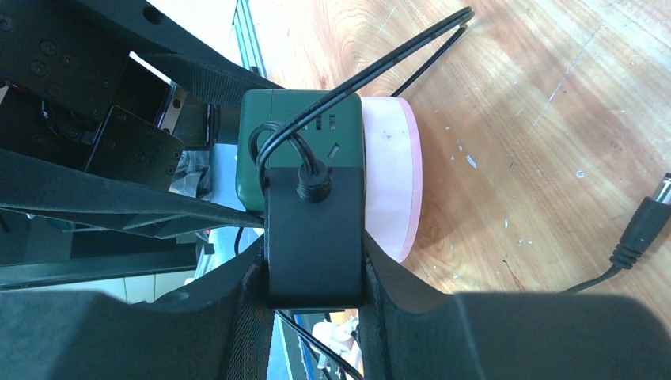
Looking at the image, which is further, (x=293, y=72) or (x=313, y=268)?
(x=293, y=72)

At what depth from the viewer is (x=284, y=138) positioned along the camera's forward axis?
4.24 inches

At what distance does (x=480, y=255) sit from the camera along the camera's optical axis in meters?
0.18

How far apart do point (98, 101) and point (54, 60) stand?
23 millimetres

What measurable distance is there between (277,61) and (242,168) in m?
0.36

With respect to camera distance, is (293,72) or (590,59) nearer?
(590,59)

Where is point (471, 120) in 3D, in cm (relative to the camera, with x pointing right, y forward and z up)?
(7.6, 18.5, 3.7)

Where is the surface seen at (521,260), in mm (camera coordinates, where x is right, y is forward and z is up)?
(89, 160, -34)

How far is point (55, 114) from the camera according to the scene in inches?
6.19

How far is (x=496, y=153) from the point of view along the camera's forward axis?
17.1 centimetres

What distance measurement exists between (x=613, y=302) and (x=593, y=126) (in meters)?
0.13

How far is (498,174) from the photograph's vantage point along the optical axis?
0.17m

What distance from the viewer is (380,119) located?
16.9 centimetres

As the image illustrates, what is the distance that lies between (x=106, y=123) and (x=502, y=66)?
0.655ft

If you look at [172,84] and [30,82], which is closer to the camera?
[30,82]

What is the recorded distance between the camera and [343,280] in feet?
0.28

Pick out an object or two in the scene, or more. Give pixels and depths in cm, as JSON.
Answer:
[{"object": "pale pink round disc", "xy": [388, 182], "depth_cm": 16.0}, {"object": "plug", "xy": [315, 238], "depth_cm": 10.4}]

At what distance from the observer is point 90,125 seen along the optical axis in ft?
0.55
